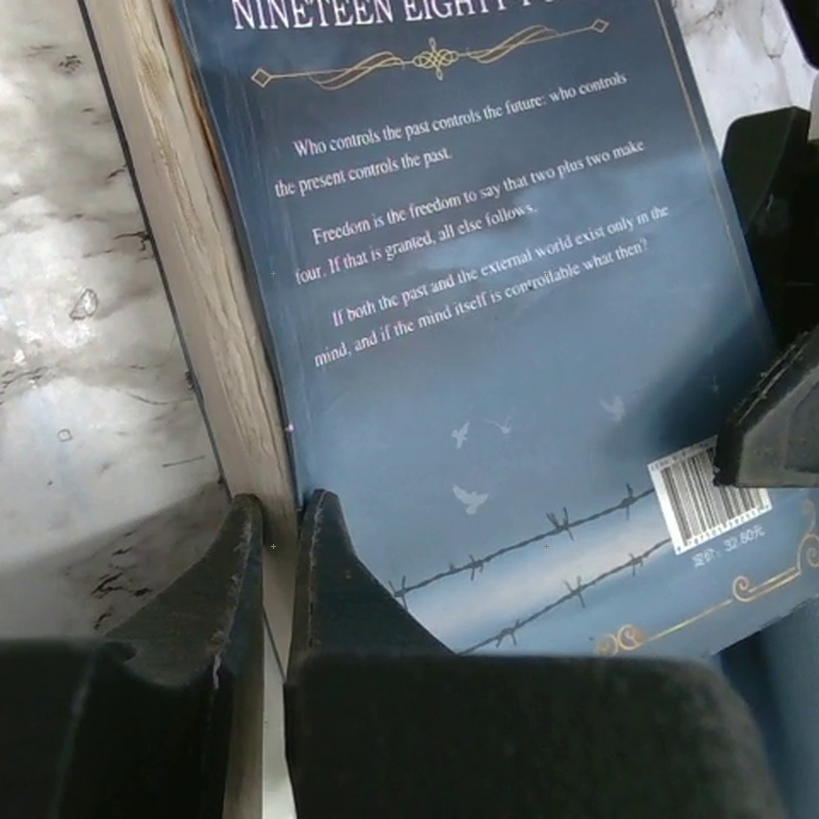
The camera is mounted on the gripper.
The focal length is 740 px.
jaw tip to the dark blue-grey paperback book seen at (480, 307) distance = 57 mm
